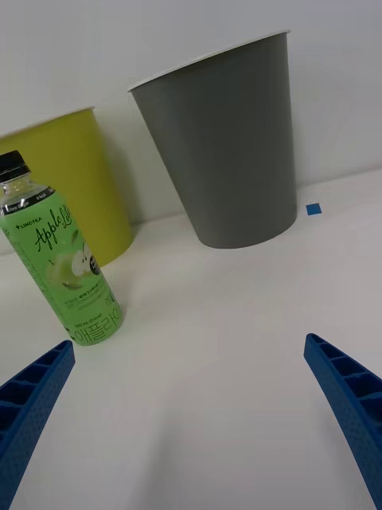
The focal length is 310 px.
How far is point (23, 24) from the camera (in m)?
0.494
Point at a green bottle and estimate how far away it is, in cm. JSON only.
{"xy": [40, 227], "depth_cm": 27.9}
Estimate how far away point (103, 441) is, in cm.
23.6
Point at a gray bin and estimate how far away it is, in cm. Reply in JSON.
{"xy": [226, 139], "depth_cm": 35.3}
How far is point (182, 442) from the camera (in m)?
0.216
